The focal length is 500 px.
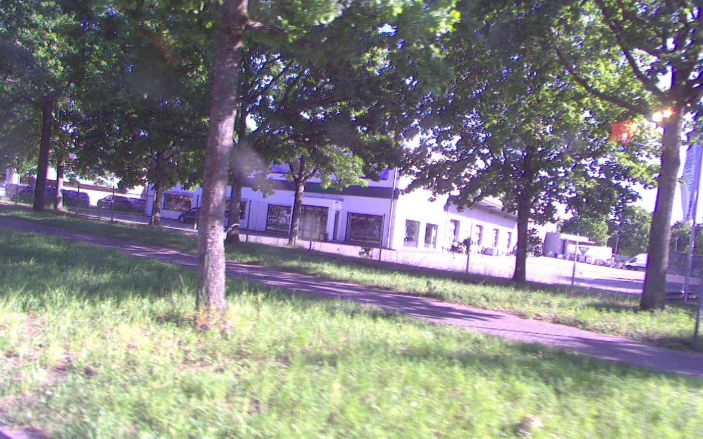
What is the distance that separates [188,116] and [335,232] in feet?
64.3

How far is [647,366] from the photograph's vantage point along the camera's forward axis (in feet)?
20.2

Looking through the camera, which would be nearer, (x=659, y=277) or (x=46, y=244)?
(x=659, y=277)

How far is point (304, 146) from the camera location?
18.6m

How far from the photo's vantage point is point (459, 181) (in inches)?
640

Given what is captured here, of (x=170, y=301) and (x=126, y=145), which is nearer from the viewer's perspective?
(x=170, y=301)

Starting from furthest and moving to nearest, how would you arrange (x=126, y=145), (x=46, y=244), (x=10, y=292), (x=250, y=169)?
(x=126, y=145) → (x=250, y=169) → (x=46, y=244) → (x=10, y=292)

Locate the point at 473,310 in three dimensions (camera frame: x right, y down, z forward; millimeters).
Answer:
(2305, 1644, 9238)

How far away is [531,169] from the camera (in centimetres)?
1482

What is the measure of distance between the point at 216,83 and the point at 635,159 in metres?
14.0

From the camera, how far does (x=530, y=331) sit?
7.69m

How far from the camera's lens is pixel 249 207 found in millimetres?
41869

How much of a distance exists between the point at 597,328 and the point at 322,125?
1065 centimetres

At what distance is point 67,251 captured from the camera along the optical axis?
36.7ft

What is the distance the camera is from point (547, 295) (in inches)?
470

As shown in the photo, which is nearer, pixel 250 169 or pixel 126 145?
pixel 250 169

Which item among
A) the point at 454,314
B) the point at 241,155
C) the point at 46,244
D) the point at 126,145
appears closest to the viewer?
the point at 454,314

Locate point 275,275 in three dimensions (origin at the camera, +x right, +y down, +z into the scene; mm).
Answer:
(-1717, 1232, 11352)

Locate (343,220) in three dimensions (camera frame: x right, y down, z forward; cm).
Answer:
(-59, 7, 3717)

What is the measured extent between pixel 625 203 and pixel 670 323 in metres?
5.38

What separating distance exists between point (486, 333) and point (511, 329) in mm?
1010

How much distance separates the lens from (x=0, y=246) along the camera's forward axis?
10.8 m

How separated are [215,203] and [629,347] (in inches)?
245
